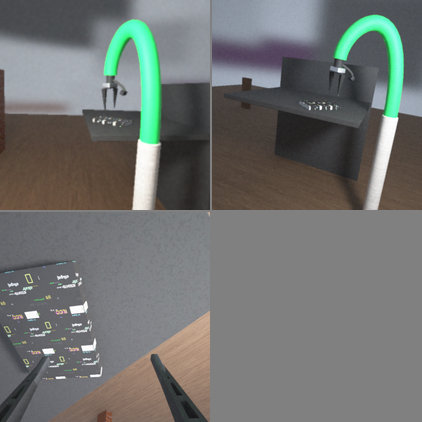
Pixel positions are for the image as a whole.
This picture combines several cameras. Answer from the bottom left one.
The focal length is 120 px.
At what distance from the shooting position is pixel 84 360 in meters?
0.24

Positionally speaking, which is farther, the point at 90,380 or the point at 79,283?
the point at 90,380

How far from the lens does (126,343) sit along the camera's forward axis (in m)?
0.24

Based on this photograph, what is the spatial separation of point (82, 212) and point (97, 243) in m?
0.04

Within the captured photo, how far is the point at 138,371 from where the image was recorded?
1.32 metres

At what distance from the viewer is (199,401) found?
1467 millimetres

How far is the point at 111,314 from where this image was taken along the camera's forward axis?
8.42 inches

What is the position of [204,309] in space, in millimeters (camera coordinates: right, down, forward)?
(164, -12, 196)

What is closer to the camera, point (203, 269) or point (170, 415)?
point (203, 269)

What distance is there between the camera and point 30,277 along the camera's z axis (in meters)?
0.17

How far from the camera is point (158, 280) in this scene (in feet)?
0.60

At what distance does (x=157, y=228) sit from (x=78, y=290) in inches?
5.18

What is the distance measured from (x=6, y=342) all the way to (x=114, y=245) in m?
0.28

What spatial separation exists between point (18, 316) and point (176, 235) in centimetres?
26.2

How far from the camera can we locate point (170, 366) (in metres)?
1.25

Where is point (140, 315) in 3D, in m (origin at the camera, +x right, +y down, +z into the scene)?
(0.062, -0.002, 0.210)

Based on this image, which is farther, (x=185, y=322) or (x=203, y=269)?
(x=185, y=322)

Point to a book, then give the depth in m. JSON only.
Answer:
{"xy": [46, 318], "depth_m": 0.202}
